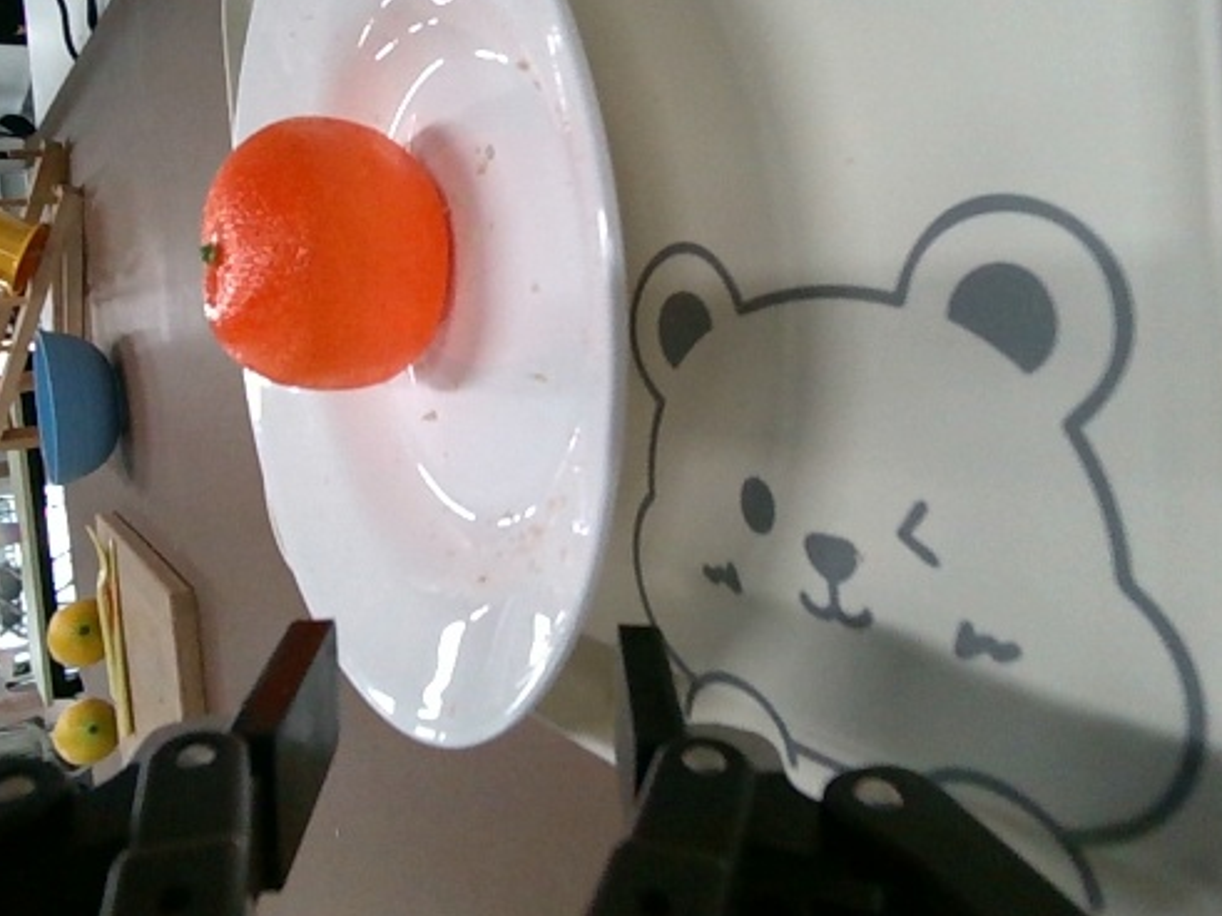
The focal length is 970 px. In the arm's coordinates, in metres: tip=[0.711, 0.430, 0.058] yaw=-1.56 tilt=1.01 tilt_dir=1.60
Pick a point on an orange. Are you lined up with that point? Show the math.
Orange: pixel (327, 235)
Going straight down, the gripper lands at: (722, 601)
Gap right in the picture ≈ -0.088 m
Gap up in the picture ≈ 0.072 m
Picture right, in the arm's axes = (cos(yaw), sin(yaw)) = (cos(-1.56), sin(-1.56)) = (0.011, -1.000)
Picture up, in the arm's axes = (-sin(yaw), cos(yaw)) = (1.000, 0.011)
Move = gap right · picture right + gap up · picture up = -0.088 · (0.011, -1.000) + 0.072 · (1.000, 0.011) = (0.071, 0.089) m
New position = tip + move = (0.711, 0.430) + (0.071, 0.089) = (0.782, 0.519) m
Length of the move = √(0.071² + 0.089²) = 0.114 m
Lined up (within 0.02 m)? 0.114 ≥ 0.02, so no
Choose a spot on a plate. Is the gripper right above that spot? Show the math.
Plate: pixel (439, 499)
Going straight down, the gripper lands at: (722, 601)
Gap right in the picture ≈ -0.109 m
Gap up in the picture ≈ -0.006 m (measured in the arm's xy plane; from this camera angle, the point appears above the landing spot)
Picture right, in the arm's axes = (cos(yaw), sin(yaw)) = (cos(-1.56), sin(-1.56)) = (0.011, -1.000)
Picture up, in the arm's axes = (-sin(yaw), cos(yaw)) = (1.000, 0.011)
Move = gap right · picture right + gap up · picture up = -0.109 · (0.011, -1.000) + (-0.006) · (1.000, 0.011) = (-0.007, 0.109) m
New position = tip + move = (0.711, 0.430) + (-0.007, 0.109) = (0.704, 0.539) m
Length of the move = √((-0.007)² + 0.109²) = 0.109 m
Lined up (within 0.02 m)? 0.109 ≥ 0.02, so no
